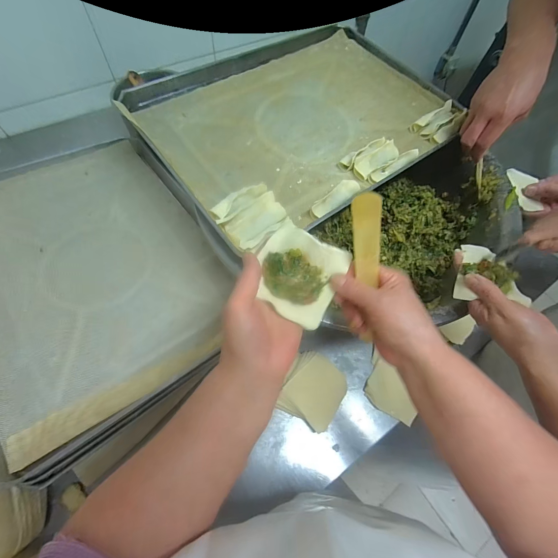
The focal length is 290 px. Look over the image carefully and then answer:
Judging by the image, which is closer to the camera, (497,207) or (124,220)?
(497,207)

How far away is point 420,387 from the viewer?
274 mm

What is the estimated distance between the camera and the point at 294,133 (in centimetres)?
56.9

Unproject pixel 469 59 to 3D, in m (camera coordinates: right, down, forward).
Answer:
(0.952, -1.100, 1.472)

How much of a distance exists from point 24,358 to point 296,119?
61.7 centimetres

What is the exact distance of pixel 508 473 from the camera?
23.4 centimetres

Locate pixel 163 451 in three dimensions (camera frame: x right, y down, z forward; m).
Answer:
(-0.098, 0.146, 0.250)

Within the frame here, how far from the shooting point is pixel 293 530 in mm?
219

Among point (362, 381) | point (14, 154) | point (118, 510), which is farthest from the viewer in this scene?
point (14, 154)

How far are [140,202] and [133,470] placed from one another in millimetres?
523

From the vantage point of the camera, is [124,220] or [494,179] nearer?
[494,179]

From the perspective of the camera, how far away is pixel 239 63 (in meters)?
0.619

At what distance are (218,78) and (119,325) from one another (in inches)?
20.54

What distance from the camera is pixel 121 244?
570 millimetres

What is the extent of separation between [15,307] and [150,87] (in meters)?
0.444

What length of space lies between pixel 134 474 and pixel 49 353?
0.301 metres

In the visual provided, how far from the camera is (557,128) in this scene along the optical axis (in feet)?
1.932

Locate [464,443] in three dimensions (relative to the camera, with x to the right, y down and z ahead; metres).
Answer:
(0.160, 0.141, 0.253)

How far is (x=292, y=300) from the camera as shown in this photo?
1.004 ft

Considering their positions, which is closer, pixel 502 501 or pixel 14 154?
pixel 502 501

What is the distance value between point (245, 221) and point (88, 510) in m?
0.350

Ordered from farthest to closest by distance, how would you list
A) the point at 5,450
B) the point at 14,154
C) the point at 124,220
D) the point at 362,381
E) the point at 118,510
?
the point at 14,154 → the point at 124,220 → the point at 362,381 → the point at 5,450 → the point at 118,510

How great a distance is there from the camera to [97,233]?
1.901 feet
